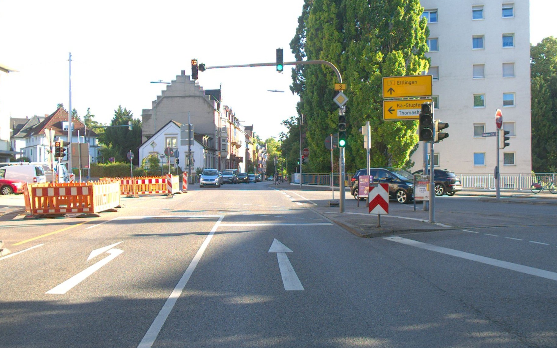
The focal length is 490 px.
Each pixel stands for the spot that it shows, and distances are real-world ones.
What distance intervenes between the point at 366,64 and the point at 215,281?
37.1 m

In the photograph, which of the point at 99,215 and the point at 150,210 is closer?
the point at 99,215

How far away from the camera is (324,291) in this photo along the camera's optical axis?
21.4ft

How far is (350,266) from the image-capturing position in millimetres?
8191

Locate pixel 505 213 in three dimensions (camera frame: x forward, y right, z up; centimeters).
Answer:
(1692, 780, -131)

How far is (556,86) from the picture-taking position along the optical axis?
247 feet

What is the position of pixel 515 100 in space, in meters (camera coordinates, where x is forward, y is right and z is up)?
(47.90, 23.08, 6.88)

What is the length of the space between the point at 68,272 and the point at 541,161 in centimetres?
7691

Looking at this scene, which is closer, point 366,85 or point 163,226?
point 163,226

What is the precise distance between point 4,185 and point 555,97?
78.2 metres

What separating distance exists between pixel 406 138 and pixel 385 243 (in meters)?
32.5

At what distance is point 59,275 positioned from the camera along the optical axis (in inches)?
296

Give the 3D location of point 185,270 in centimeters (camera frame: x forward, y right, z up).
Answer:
(794, -149, -147)

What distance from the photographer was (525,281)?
7148 mm

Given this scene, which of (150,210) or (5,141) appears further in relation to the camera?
(5,141)

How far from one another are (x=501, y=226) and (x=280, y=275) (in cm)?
900

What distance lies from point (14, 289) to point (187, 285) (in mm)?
2313

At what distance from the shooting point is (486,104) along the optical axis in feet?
159

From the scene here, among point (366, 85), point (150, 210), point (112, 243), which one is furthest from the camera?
point (366, 85)

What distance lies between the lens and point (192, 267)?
8138 mm

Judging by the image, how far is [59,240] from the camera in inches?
459

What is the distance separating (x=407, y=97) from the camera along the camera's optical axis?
17840 mm

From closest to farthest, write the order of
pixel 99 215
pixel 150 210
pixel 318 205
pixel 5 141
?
1. pixel 99 215
2. pixel 150 210
3. pixel 318 205
4. pixel 5 141
